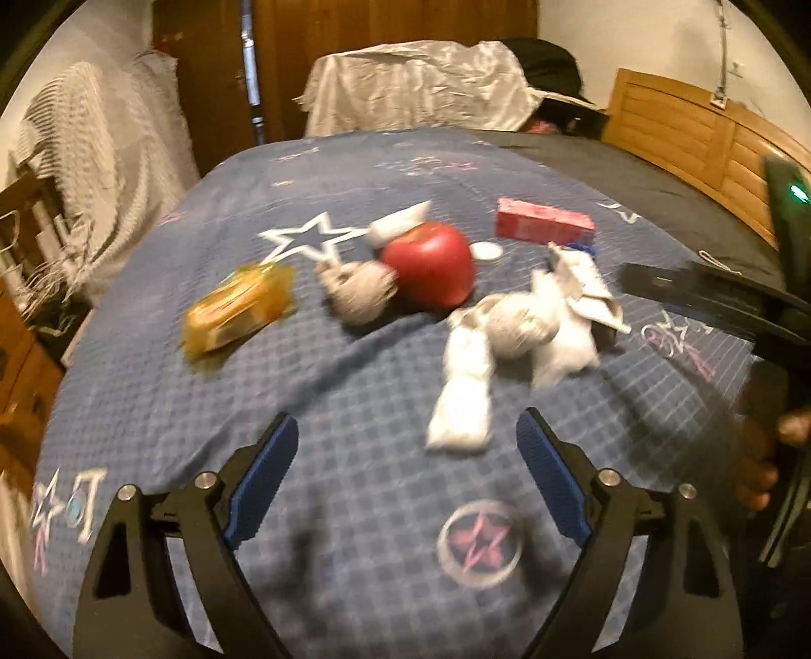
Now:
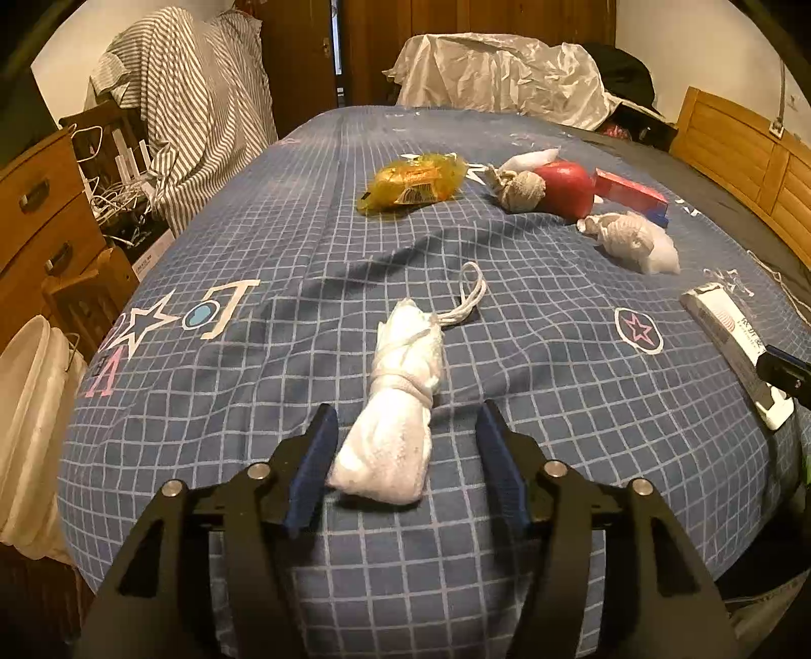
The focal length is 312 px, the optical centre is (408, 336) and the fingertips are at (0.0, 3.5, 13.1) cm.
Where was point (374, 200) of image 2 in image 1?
[191, 348]
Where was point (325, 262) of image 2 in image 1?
[145, 453]
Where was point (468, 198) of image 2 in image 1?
[302, 311]
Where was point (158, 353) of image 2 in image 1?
[60, 545]
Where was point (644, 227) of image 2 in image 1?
[530, 316]
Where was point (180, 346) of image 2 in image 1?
[69, 543]
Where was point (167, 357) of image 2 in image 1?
[65, 552]
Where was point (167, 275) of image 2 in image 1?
[51, 446]
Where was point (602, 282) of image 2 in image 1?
[446, 457]
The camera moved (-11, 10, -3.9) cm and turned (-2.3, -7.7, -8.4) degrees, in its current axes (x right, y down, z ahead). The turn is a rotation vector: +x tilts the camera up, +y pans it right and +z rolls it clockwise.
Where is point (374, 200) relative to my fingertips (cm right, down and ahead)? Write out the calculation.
In image 1: (191, 348)
Lens distortion: too large to triangulate
Depth by eye ≈ 26.2 cm
Right of the camera ≈ -3.1 cm
Down from the camera ≈ -12.2 cm
From the fingertips = (right, down, depth) − fingertips = (-3.1, -12.2, 26.2) − (0.0, 3.5, 13.1) = (-3.1, -15.7, 13.1) cm
Between the fingers? no
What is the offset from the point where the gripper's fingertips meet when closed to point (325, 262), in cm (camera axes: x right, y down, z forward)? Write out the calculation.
In image 1: (145, 453)
Lens distortion: too large to triangulate
Depth by eye ≈ 20.7 cm
Right of the camera ≈ -5.8 cm
Down from the camera ≈ -5.1 cm
From the fingertips = (right, down, depth) − fingertips = (-5.8, -5.1, 20.7) − (0.0, 3.5, 13.1) = (-5.8, -8.6, 7.6) cm
Between the fingers? no
